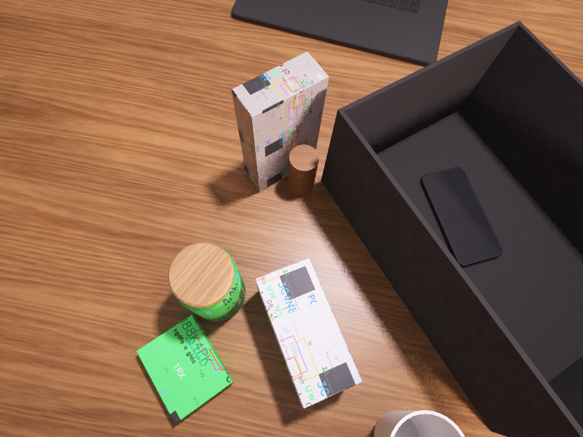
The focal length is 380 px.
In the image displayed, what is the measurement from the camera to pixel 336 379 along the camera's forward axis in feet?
1.298

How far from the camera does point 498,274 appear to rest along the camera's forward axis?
20.46 inches

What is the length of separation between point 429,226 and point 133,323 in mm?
374

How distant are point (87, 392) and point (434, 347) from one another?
427 mm

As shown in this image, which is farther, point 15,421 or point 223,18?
point 223,18

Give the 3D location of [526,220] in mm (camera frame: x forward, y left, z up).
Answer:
(549, -337, -3)

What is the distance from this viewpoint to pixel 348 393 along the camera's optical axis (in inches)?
18.30

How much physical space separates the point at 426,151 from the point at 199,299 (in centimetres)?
40.5

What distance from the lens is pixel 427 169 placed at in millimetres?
573

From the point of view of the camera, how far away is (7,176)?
1.805 feet

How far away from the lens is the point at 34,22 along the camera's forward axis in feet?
2.134

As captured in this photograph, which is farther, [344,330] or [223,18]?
[223,18]

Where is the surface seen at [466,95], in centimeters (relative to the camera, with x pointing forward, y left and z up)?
(56.8, -25.8, 18.3)

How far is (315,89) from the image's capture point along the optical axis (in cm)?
41.0

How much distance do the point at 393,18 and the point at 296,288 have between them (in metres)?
0.516

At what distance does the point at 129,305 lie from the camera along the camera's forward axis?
1.617 ft

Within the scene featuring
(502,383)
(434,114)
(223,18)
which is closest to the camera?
(502,383)

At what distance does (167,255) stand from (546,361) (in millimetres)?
506

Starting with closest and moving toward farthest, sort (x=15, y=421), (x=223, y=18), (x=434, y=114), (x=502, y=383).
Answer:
(x=502, y=383)
(x=15, y=421)
(x=434, y=114)
(x=223, y=18)

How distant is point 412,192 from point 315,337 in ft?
0.883

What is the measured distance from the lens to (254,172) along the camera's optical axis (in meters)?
0.511

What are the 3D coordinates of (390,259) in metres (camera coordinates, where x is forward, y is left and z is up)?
(0.475, -0.122, -0.051)

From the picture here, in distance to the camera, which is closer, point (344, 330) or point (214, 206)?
point (344, 330)
